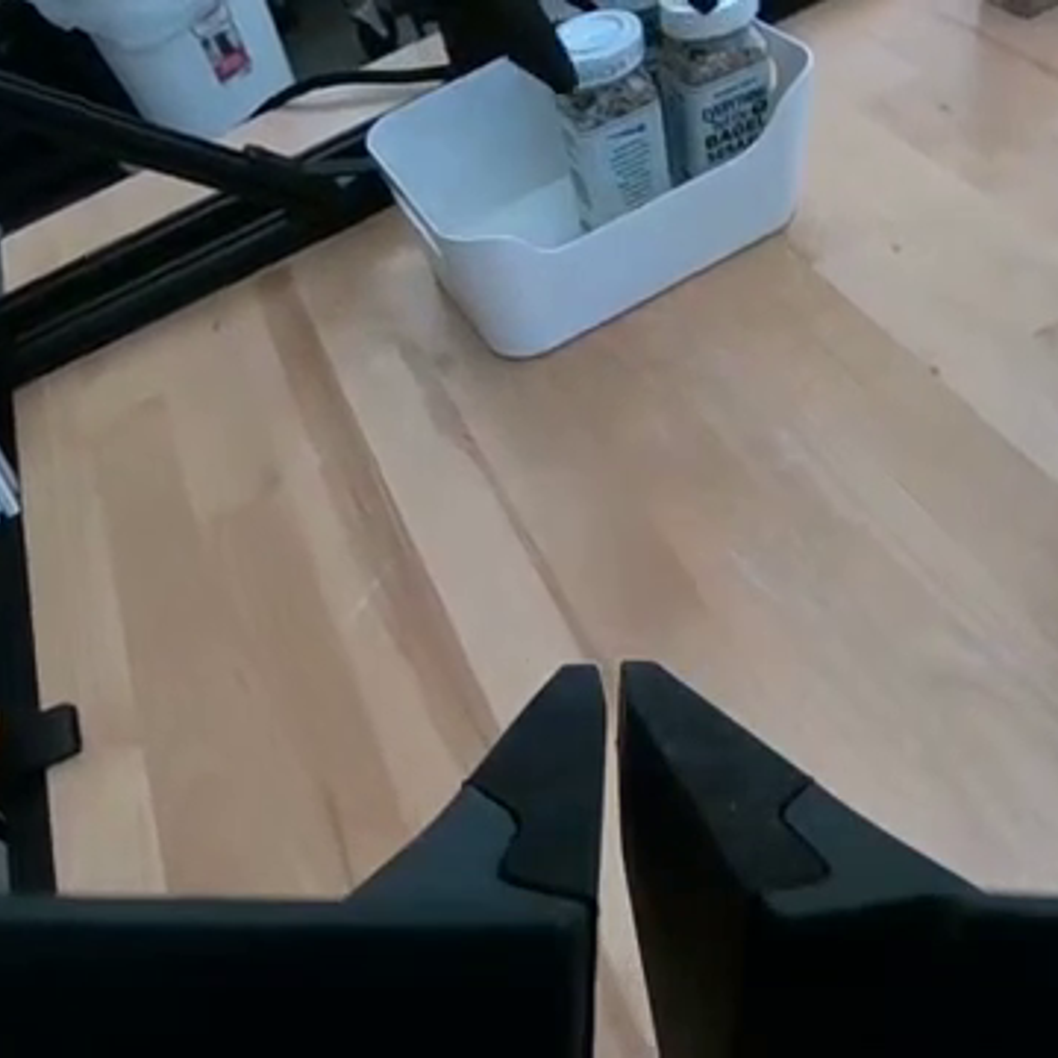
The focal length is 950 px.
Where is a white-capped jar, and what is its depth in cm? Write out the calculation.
Location: (609, 107)
Opposite edges: (561, 126), (659, 106)
Size in pixels = √((659 - 561)² + (126 - 106)²) = 100 px
Real size ≈ 4.7 cm
Depth = focal length × real size / size in pixels = 950 × 4.7 / 100 = 44.6 cm
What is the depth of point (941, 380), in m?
0.408
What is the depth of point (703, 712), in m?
0.090
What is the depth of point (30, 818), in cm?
39.3
